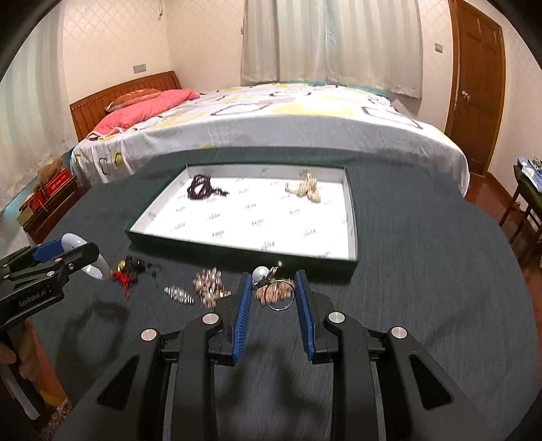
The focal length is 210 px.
> Can you tell if point (174, 223) is more than 0.1 m away from the camera? Write 1 for yes and 0 for no.
1
> how much farther is point (374, 100) compared to point (322, 357)
(in meters) Round it.
0.94 m
> Can you tell how far point (325, 58) is from the camera? (in meters) Round it.
1.31 m
